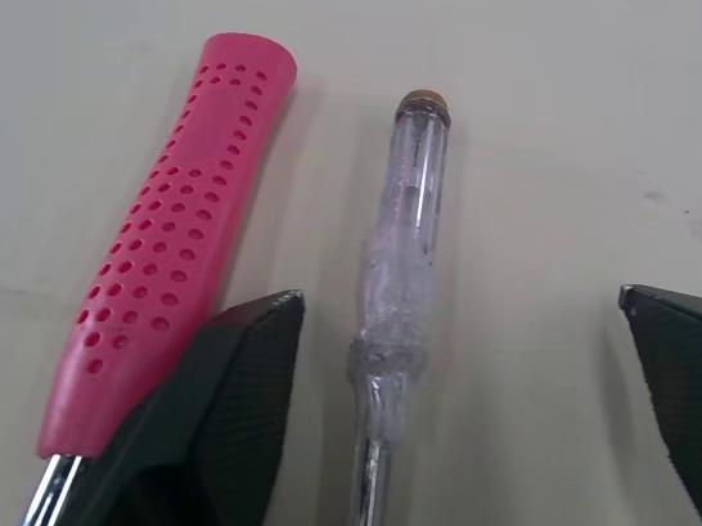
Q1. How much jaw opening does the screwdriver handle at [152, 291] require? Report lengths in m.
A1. 0.023 m.

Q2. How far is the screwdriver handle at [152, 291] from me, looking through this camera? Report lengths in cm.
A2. 9.2 cm.

